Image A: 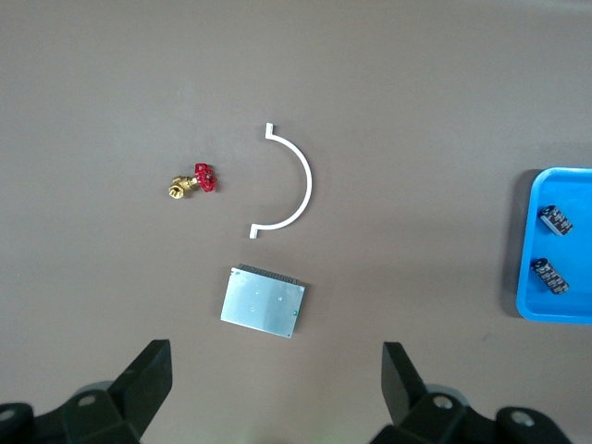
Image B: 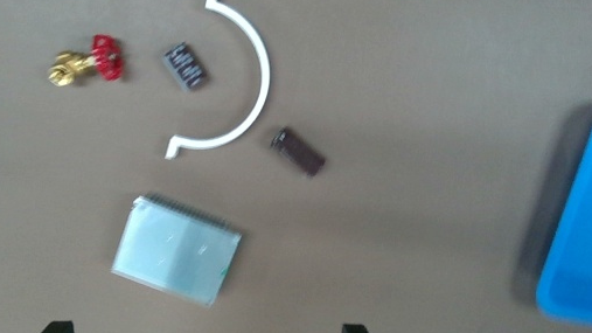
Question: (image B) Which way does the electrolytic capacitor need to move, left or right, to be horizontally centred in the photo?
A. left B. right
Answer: B

